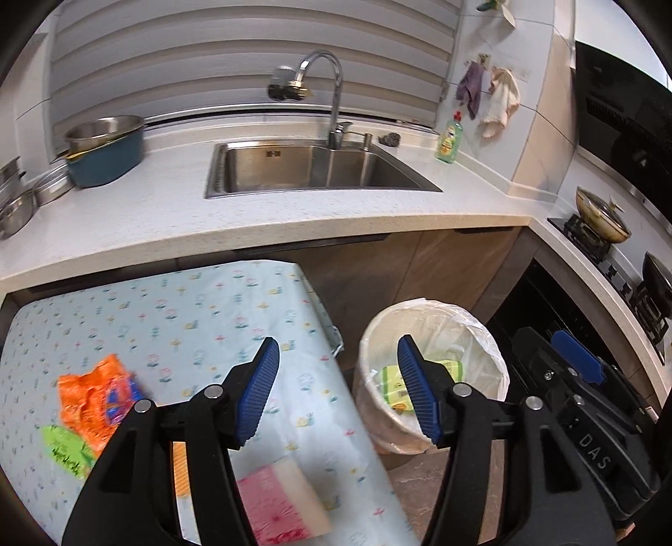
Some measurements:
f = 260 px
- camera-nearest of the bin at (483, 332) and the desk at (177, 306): the desk
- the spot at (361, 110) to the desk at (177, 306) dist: 964 mm
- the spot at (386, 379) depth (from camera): 438 mm
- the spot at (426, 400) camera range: 77 mm
